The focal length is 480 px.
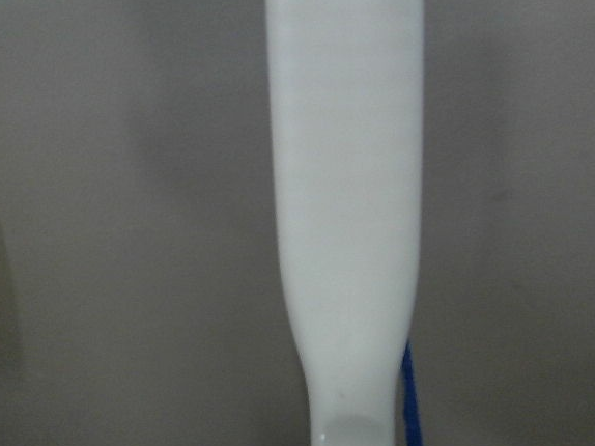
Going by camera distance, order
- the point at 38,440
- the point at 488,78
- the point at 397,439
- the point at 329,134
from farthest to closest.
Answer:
the point at 38,440, the point at 397,439, the point at 488,78, the point at 329,134

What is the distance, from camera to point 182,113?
0.983 feet

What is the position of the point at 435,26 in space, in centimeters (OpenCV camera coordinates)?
(7.9, -11.2, 27.1)

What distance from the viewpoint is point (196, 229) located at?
0.31 m

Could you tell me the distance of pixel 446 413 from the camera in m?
0.31

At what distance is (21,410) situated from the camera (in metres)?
0.34

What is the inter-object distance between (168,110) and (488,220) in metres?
0.21

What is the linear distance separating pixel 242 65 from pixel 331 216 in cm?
19.7

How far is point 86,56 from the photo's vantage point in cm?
30.2

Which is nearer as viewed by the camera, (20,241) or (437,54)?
(437,54)

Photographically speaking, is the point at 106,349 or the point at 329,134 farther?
the point at 106,349

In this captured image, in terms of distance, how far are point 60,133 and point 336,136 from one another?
255mm

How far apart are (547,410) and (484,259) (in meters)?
0.11

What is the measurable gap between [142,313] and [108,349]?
0.04 metres

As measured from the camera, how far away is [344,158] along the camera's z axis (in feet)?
0.39

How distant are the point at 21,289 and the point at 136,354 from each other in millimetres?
91

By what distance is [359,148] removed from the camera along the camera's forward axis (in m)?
0.12

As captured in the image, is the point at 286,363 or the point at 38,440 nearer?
the point at 286,363

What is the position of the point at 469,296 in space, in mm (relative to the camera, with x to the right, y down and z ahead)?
(106, 45, 294)

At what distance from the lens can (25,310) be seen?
13.08 inches

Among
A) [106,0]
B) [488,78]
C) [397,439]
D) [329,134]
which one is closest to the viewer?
[329,134]

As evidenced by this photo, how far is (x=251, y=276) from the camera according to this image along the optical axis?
1.016ft

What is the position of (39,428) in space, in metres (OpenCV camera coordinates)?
(-0.184, 0.147, 0.344)
